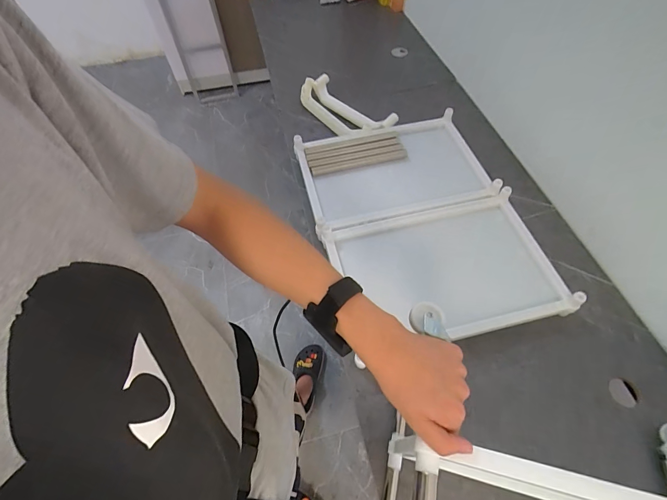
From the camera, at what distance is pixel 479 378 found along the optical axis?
632 millimetres

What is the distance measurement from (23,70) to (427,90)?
1068 millimetres

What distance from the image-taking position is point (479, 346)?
659 mm

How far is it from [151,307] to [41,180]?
10.7 centimetres

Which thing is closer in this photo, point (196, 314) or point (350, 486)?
point (196, 314)

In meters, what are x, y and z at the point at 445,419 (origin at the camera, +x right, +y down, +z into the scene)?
(0.103, 0.156, 0.319)

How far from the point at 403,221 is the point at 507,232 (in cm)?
21.9

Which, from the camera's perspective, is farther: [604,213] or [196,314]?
[604,213]

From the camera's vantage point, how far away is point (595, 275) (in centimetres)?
74.1

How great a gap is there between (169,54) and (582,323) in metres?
2.146

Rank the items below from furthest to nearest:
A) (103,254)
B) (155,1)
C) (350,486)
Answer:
1. (155,1)
2. (350,486)
3. (103,254)

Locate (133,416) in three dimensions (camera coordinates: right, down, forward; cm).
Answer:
(-12.1, 10.1, 21.0)

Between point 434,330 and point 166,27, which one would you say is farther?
point 166,27

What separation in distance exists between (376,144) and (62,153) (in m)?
0.764

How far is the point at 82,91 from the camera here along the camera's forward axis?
0.746 ft

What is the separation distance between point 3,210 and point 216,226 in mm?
194

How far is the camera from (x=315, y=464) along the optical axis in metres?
1.185

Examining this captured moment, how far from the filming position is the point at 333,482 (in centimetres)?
115.6

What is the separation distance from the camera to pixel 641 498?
30.5 cm

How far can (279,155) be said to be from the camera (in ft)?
5.945

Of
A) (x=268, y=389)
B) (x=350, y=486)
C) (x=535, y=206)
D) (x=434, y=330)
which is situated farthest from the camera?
(x=350, y=486)

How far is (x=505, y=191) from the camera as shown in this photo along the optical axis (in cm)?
79.7

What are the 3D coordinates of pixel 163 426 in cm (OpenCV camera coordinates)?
(-11.1, 11.6, 22.6)
